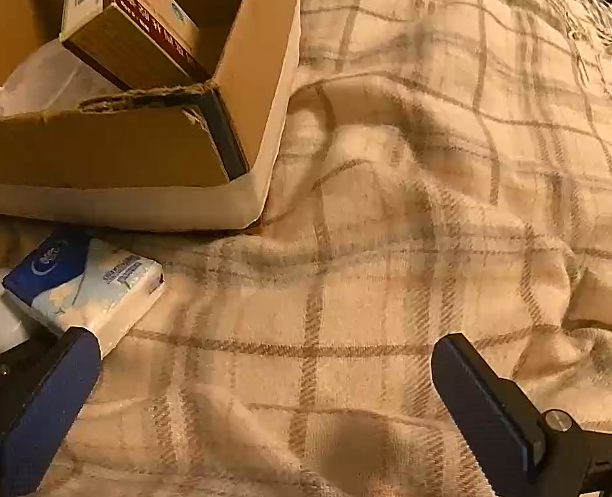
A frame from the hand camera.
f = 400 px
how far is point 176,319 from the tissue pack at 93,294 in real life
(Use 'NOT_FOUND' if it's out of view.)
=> 38 millimetres
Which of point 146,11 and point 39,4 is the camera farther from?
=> Point 39,4
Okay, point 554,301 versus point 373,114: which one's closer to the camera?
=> Point 554,301
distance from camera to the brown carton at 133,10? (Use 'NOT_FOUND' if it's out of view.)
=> 131 millimetres
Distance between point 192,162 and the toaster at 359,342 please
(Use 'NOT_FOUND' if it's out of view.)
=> NOT_FOUND
